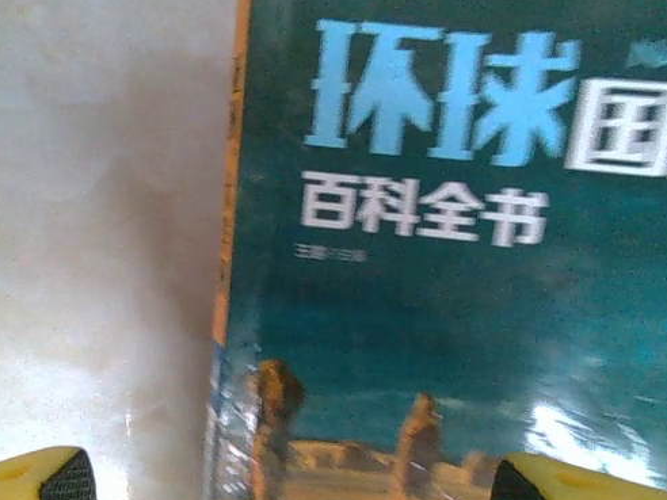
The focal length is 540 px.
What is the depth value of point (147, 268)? 15.3 centimetres
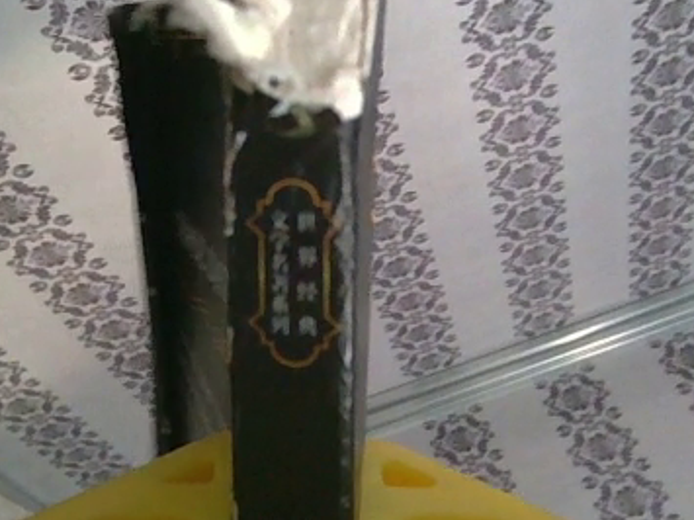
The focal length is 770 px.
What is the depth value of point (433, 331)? 84.7 centimetres
